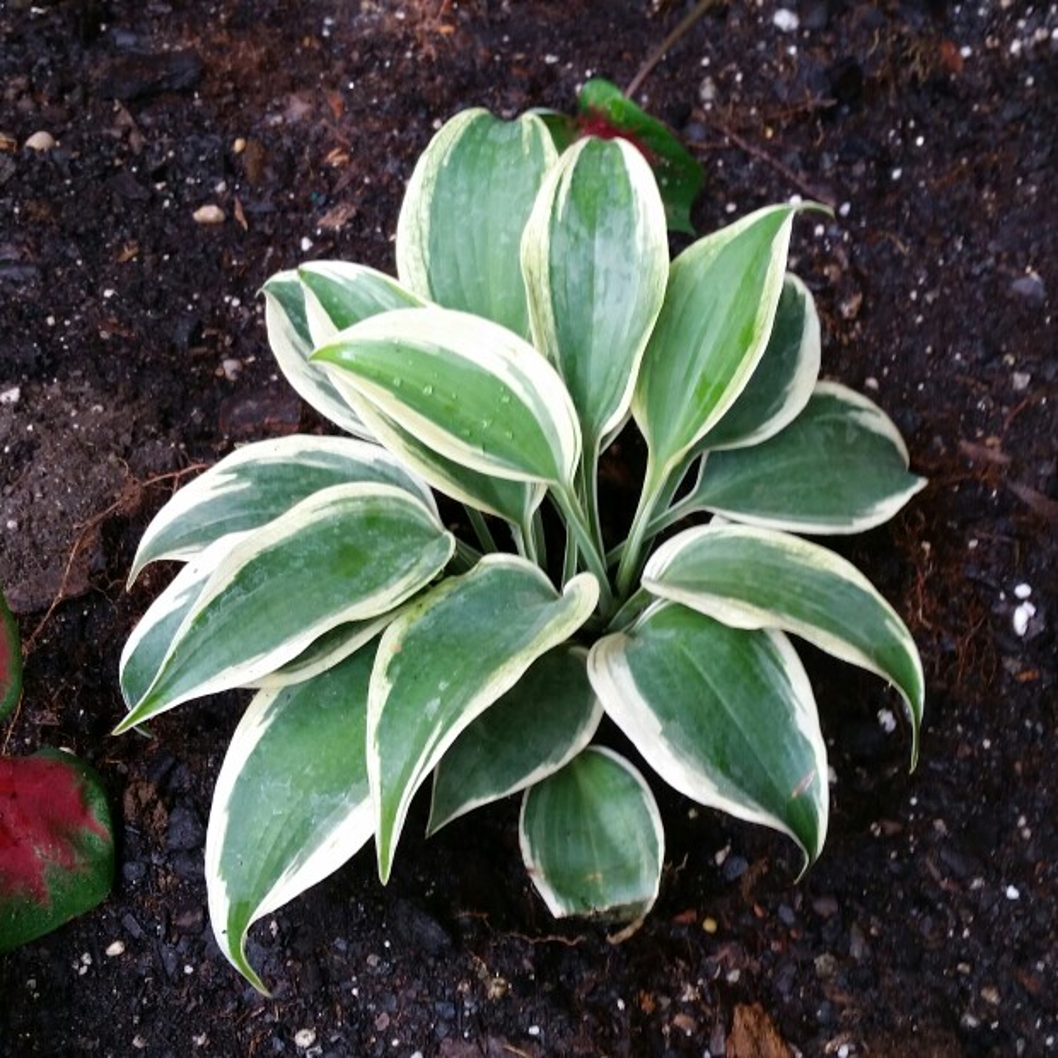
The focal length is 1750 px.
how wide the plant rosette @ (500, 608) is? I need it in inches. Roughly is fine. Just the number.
13
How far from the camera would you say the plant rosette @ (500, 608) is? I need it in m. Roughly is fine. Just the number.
0.59
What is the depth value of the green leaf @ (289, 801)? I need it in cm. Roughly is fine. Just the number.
59
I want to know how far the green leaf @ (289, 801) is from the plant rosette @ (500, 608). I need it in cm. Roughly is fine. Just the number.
10
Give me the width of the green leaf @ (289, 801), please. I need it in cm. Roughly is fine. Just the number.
5
